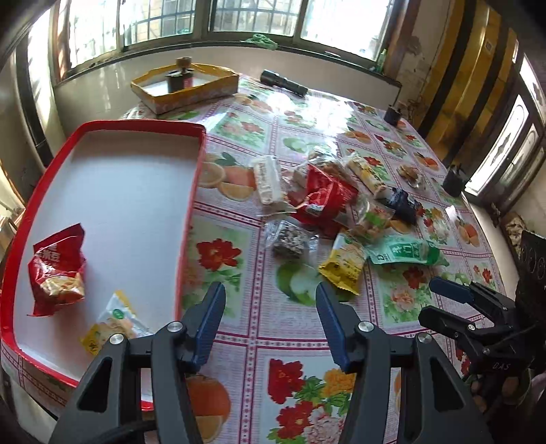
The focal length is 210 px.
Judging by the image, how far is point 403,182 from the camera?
1.131 ft

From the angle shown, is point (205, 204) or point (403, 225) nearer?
point (205, 204)

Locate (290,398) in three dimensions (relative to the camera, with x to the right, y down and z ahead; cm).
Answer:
(1.6, 13.6, 13.1)

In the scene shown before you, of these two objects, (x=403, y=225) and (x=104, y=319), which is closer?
(x=104, y=319)

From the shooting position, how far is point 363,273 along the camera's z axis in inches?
8.50

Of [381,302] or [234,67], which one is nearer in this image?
[381,302]

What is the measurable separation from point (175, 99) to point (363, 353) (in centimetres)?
41.1

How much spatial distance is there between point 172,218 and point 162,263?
0.05 metres

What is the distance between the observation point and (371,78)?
986 mm

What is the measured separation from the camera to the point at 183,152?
0.750 ft

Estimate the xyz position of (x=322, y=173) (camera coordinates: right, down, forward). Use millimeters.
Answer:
(63, -69, 240)

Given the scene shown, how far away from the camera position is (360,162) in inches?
12.53

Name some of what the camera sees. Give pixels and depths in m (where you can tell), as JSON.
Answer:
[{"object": "small yellow-and-white cracker packet", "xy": [113, 322], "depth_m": 0.114}, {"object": "red tray", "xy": [189, 191]}, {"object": "white bar packet", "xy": [268, 179], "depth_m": 0.245}, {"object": "red snack bag", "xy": [56, 270]}, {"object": "flowered tablecloth", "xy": [238, 211], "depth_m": 0.227}, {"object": "black flashlight", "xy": [283, 82], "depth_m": 0.523}]

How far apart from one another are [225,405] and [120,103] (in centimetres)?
178.6

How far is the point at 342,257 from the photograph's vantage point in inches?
8.09

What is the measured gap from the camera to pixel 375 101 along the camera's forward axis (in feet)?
3.68

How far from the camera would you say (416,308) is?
0.20 metres

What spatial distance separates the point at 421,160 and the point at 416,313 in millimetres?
454
